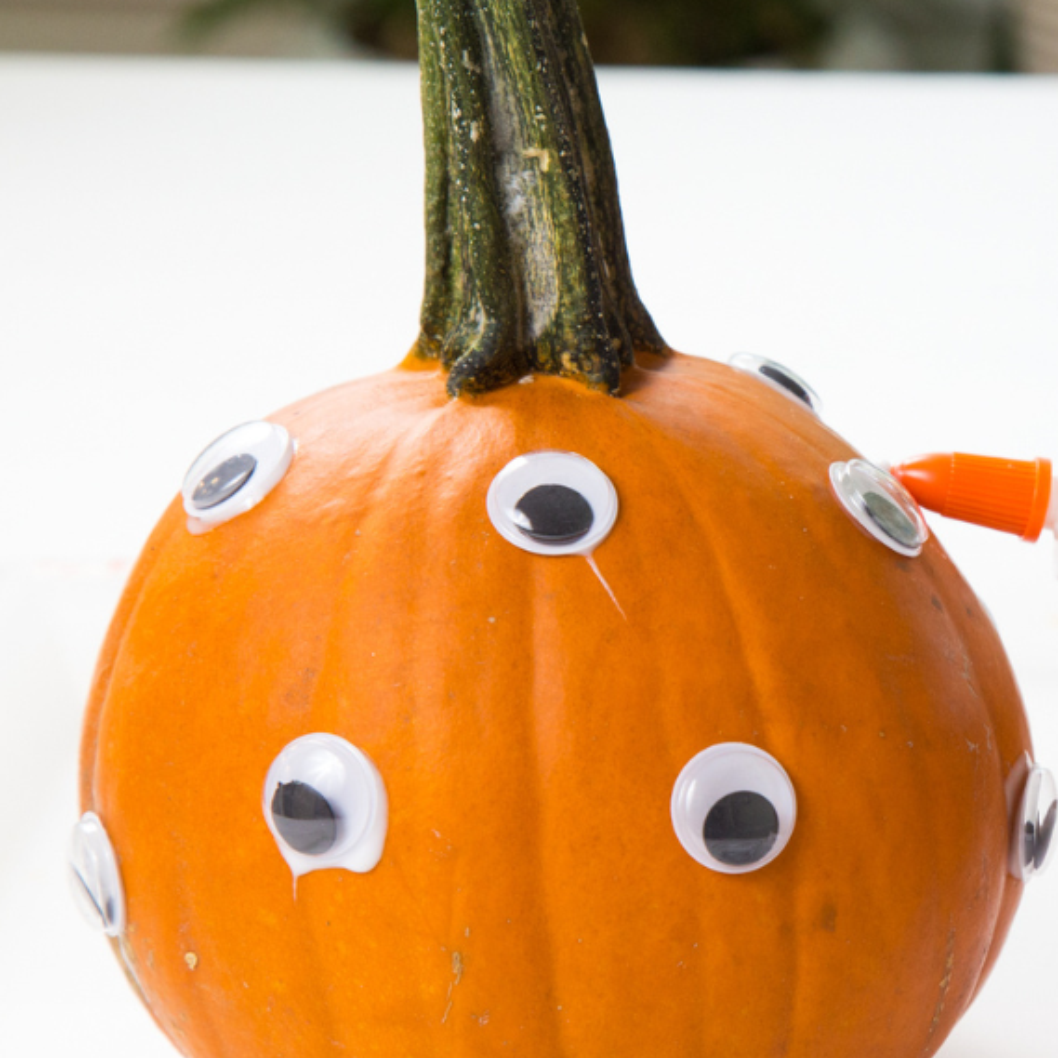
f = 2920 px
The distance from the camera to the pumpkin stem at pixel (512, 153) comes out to 0.506 m.
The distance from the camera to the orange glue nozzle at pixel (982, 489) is 0.548 m.
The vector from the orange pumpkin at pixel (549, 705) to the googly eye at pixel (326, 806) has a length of 0.039 m.
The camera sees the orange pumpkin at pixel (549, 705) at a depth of 0.474 m.
